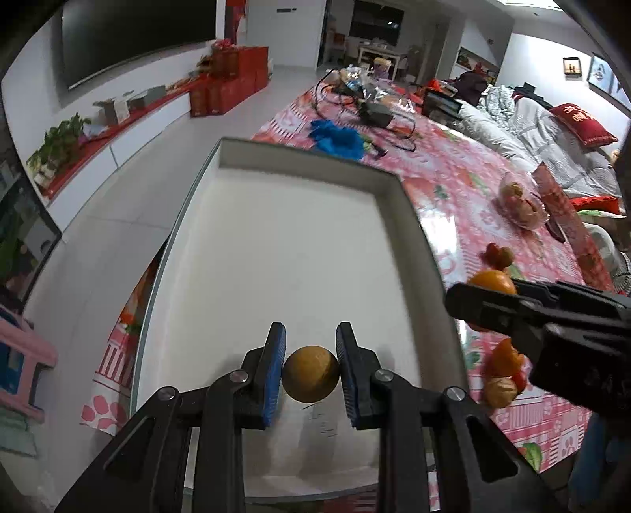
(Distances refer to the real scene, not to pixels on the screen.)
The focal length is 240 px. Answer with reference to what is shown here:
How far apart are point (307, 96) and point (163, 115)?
1.56 metres

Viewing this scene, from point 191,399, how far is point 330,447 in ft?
0.36

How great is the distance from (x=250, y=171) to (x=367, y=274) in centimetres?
17.0

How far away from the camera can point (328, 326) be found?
7.10 inches

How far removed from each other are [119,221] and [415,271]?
127.0 cm

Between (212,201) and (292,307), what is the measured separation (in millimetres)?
129

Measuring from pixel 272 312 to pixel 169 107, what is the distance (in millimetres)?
1985

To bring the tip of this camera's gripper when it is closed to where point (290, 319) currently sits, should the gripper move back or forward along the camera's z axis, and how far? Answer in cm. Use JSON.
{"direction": "forward", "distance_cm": 4.9}

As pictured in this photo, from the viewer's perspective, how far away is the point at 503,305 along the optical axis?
78 mm

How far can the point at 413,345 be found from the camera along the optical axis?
17.8 centimetres

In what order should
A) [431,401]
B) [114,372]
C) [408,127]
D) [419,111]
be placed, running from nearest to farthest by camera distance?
[431,401], [114,372], [408,127], [419,111]

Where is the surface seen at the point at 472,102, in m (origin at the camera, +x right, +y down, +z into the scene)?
(1.751, -1.795, 1.692)

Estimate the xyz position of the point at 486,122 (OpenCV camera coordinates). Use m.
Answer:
(1.480, -1.234, 1.334)

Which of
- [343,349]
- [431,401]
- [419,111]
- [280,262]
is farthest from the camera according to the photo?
[419,111]

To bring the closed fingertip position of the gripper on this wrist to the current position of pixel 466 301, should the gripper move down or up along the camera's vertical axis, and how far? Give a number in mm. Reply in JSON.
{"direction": "up", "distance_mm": 19}

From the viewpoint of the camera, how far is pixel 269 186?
0.25 metres

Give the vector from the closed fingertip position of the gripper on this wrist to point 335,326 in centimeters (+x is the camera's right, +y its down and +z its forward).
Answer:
(2.0, 0.9, 5.0)

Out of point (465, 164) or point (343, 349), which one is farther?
point (465, 164)

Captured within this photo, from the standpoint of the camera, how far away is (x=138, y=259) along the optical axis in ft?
2.68

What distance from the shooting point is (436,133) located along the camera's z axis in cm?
49.2

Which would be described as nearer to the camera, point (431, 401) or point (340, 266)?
point (431, 401)

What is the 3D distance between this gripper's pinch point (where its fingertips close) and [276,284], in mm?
71

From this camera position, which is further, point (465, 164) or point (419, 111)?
point (419, 111)

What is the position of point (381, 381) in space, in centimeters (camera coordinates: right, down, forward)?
(2.5, 3.8, 7.4)

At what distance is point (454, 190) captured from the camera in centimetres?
33.2

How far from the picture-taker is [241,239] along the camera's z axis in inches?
8.06

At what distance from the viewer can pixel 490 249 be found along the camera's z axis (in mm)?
244
